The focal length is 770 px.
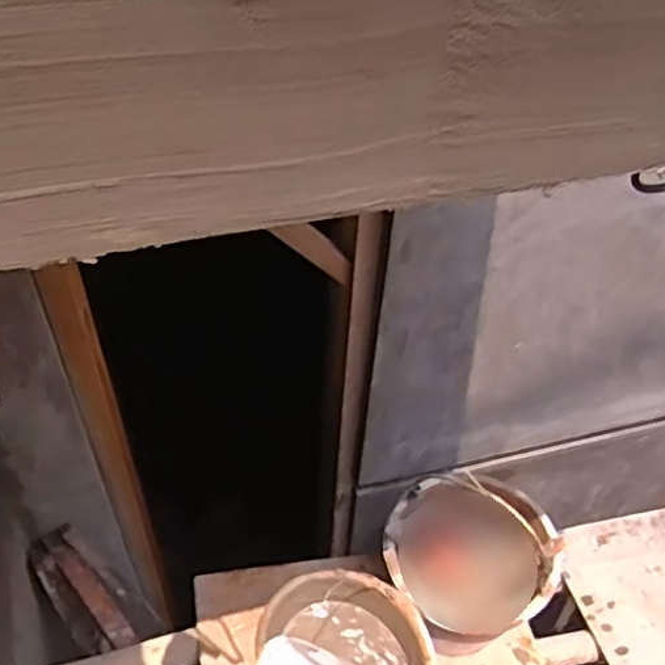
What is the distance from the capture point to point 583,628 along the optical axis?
1.315m

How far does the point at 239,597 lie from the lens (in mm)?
1280

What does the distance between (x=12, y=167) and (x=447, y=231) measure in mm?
870

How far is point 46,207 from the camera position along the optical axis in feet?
1.150

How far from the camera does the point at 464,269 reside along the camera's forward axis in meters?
1.233

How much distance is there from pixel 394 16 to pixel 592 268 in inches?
41.05

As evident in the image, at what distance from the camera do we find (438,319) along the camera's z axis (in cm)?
130.8

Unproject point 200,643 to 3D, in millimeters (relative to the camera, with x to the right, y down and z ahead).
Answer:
(-222, 524, 1230)

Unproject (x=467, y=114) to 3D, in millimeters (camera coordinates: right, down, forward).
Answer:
(63, -98, 373)

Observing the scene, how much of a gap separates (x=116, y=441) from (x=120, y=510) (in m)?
0.164

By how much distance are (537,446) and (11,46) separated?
5.330 ft

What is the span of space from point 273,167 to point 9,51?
116mm

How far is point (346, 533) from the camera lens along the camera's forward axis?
1.746m

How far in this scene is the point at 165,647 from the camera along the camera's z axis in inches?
48.73

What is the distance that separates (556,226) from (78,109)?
973 millimetres

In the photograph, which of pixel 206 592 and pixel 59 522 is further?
pixel 59 522

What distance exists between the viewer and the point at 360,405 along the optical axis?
1436 mm

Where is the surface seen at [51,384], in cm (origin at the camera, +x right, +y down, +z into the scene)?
(-44.1, 9.0, 121.2)

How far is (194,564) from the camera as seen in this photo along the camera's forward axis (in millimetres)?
2128
